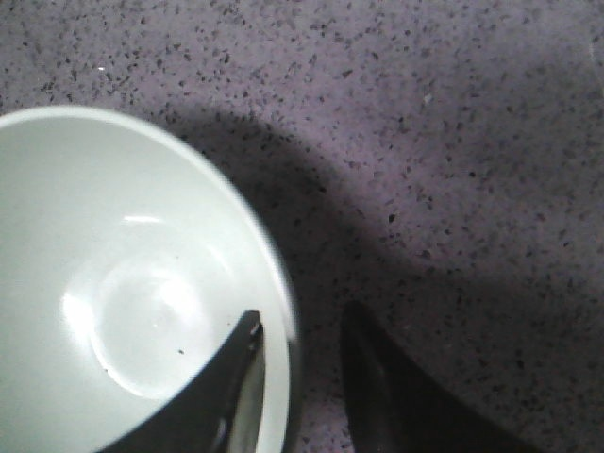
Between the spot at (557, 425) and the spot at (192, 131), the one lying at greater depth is the spot at (192, 131).
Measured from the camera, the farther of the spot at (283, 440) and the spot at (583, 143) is the spot at (583, 143).
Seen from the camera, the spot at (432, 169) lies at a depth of 0.157 m.
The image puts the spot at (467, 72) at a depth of 0.156 m.
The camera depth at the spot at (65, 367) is 0.166 m.
